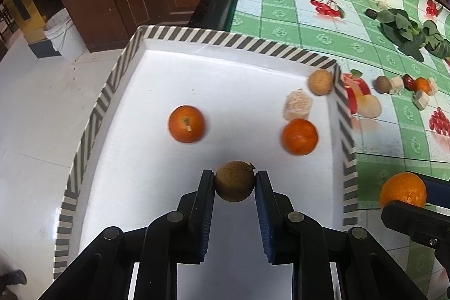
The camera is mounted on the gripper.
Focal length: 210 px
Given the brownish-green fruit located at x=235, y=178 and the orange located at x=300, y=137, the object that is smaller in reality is the brownish-green fruit.
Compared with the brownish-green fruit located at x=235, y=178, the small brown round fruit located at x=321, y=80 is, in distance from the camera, farther.
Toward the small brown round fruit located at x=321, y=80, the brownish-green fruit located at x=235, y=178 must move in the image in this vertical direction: up.
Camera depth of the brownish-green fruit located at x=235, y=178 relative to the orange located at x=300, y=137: closer.
